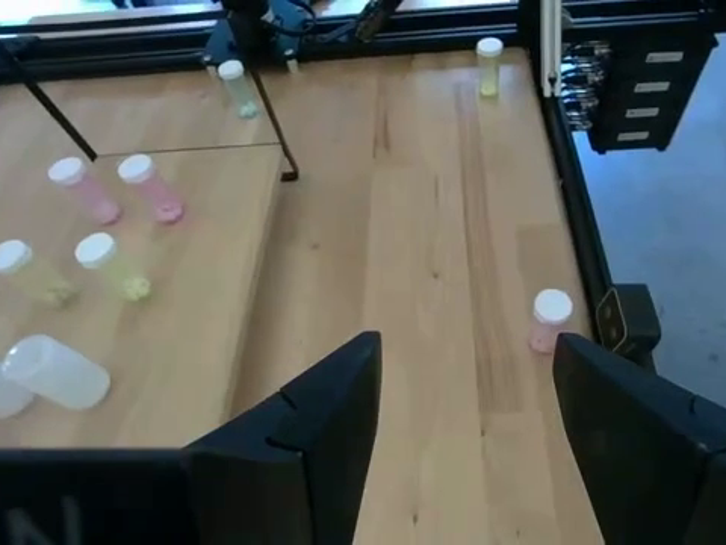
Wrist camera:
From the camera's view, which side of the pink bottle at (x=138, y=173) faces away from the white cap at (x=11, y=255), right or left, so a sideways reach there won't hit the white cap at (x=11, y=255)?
Right
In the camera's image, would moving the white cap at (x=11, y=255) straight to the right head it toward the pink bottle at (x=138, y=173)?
Yes
